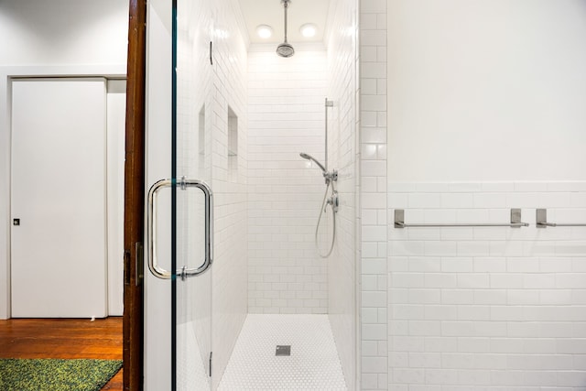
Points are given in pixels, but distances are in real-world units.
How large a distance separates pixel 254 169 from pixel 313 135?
2.12 ft

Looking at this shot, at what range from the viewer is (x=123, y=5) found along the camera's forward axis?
2.40 meters

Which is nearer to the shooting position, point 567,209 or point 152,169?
point 152,169

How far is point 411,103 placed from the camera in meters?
1.42

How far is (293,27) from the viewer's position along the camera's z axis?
2570 mm

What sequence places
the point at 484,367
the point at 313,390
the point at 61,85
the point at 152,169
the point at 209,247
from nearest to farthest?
the point at 209,247 < the point at 152,169 < the point at 484,367 < the point at 313,390 < the point at 61,85

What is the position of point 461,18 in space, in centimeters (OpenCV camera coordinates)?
(80, -84, 141)

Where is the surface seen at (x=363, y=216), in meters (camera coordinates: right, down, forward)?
(0.33, 0.10, 1.40)

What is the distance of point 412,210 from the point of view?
142cm

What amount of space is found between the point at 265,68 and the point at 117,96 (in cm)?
132

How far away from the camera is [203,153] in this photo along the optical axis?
1191mm

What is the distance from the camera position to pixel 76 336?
222 centimetres

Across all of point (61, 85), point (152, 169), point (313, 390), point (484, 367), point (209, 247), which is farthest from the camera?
point (61, 85)

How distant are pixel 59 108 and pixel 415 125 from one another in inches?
111

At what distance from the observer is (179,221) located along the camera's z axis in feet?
2.77

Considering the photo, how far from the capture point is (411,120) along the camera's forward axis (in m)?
1.42

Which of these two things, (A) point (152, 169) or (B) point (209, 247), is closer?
(B) point (209, 247)

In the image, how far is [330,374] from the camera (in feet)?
5.99

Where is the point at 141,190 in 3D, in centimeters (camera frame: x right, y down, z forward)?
(-57, -2, 112)

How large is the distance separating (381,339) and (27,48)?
3437 millimetres

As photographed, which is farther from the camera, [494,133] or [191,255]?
[494,133]

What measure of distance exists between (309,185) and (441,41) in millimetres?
1623

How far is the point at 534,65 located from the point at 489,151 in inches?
18.0
